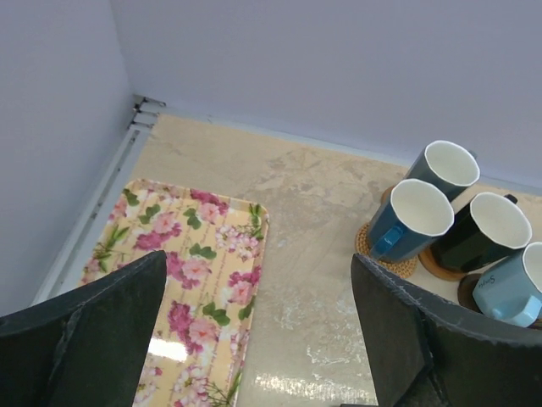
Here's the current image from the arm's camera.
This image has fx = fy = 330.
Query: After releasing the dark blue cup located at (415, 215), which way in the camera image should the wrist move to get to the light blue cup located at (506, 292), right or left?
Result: right
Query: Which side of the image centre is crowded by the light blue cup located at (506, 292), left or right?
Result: right
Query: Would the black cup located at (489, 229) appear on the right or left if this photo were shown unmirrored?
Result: right
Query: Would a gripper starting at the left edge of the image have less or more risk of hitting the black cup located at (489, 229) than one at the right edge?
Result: less
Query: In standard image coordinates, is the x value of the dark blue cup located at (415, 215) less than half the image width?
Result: no
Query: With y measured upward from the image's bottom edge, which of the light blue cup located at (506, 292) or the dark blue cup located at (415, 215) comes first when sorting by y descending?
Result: the dark blue cup
